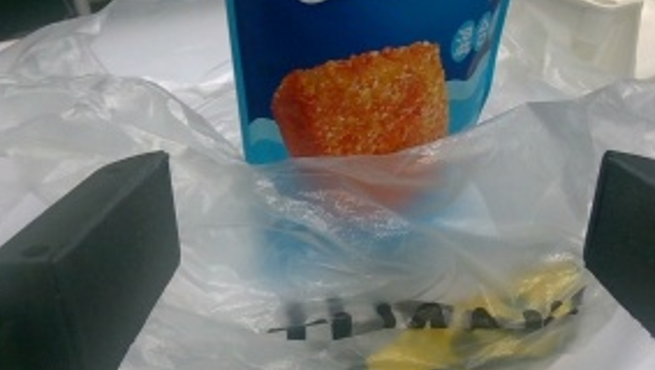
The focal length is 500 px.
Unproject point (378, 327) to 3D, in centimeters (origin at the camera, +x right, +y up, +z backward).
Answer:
(1.8, -4.9, -17.4)

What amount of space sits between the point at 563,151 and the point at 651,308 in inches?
4.27

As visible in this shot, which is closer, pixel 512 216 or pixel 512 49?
pixel 512 216

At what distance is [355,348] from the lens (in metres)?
0.17

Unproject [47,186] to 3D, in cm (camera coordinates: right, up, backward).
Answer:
(-10.6, 0.0, -19.4)

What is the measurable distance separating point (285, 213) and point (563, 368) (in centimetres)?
13.9

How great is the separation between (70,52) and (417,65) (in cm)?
15.4

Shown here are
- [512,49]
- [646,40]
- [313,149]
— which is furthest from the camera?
[646,40]

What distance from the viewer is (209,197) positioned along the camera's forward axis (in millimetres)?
169

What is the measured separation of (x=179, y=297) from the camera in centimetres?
16.9

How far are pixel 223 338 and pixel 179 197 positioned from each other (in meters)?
0.05

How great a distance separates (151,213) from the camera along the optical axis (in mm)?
90

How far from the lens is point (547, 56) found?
0.946ft

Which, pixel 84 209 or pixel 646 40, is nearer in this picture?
pixel 84 209

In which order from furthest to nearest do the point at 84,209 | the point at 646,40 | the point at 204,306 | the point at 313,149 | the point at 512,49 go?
the point at 646,40 → the point at 512,49 → the point at 313,149 → the point at 204,306 → the point at 84,209

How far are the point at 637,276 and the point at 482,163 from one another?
86 millimetres

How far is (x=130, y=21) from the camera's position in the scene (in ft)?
0.85

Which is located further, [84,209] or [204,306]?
[204,306]

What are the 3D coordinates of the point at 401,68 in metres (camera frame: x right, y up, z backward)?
(0.030, 0.047, -0.201)

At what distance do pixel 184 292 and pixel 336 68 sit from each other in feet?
0.32

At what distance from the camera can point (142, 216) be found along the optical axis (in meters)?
0.09

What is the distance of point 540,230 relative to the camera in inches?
6.94

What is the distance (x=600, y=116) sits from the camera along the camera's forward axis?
0.679 ft
